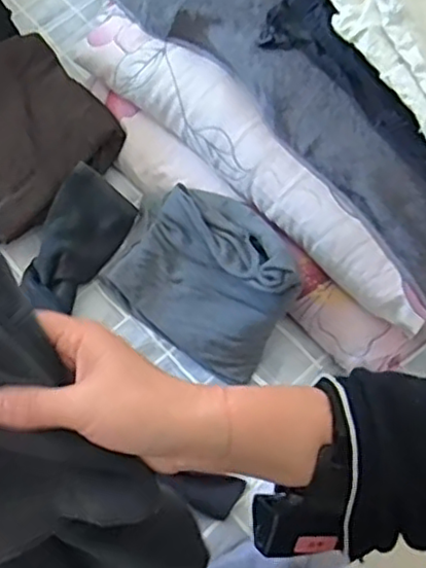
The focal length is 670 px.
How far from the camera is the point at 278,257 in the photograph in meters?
0.800

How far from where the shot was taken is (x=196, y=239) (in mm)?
909

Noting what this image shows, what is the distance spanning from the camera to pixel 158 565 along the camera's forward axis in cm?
40.0

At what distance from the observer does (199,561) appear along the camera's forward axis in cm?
41.4

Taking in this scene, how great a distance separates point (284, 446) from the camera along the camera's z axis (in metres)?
0.337

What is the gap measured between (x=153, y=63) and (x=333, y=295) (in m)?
0.401

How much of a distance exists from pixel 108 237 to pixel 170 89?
220mm

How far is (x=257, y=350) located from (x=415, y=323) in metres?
0.194

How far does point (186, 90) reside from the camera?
0.905 m

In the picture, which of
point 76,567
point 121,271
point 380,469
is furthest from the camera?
point 121,271

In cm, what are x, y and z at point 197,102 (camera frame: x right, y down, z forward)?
(-2.4, -24.1, 89.7)

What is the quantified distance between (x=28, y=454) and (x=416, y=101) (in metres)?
0.589

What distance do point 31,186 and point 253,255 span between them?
0.337 metres

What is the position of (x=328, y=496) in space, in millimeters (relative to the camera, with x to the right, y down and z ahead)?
(60, 113, 362)

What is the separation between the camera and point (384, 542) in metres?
0.375

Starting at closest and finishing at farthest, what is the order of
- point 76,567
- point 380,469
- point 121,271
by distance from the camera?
1. point 380,469
2. point 76,567
3. point 121,271

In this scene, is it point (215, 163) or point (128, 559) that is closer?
point (128, 559)

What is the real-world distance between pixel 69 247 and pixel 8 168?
15.3 centimetres

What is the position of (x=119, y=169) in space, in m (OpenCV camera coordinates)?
(-0.146, -0.176, 1.021)

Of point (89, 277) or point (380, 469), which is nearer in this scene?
point (380, 469)

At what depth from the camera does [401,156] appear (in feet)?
2.609

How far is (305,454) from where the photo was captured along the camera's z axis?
33.9cm

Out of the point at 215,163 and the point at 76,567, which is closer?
the point at 76,567
